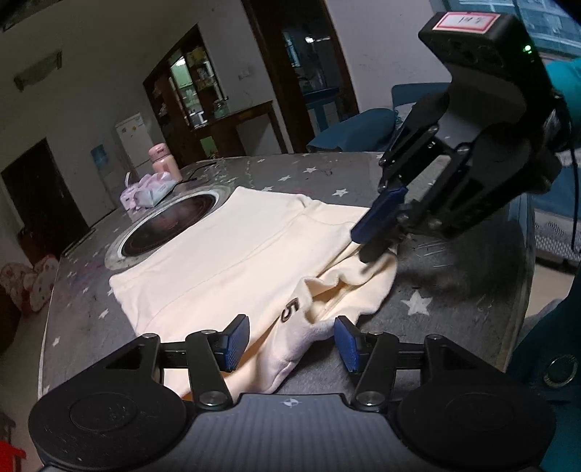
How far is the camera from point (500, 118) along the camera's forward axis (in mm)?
108

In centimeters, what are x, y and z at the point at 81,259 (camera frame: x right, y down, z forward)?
(-58.7, 1.2, 58.3)

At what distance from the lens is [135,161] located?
3.764m

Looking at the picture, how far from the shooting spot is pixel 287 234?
0.953ft

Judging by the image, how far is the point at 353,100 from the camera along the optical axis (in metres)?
1.891

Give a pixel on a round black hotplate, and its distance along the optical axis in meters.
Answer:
(171,225), 0.517 meters

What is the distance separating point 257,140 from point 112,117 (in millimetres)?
3033

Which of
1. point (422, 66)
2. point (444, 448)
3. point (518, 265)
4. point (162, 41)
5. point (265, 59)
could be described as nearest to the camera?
point (444, 448)

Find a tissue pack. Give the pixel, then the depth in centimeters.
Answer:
(149, 191), 67.1 centimeters

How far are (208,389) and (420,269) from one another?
203 millimetres

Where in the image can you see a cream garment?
(232, 254)

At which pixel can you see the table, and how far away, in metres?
(418,301), 0.189 metres

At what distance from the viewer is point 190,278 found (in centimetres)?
30.2

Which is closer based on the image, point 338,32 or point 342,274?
point 342,274

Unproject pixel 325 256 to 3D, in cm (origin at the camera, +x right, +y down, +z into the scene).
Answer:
(2.9, 0.2, 23.8)

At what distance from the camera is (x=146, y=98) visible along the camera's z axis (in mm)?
3835

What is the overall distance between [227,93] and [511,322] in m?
3.384

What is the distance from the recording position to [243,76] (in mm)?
2422

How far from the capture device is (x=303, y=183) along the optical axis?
45.9 centimetres

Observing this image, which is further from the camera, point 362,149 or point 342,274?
point 362,149

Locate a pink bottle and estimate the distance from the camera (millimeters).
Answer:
(163, 160), 772 millimeters

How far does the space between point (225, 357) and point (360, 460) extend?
7.3cm
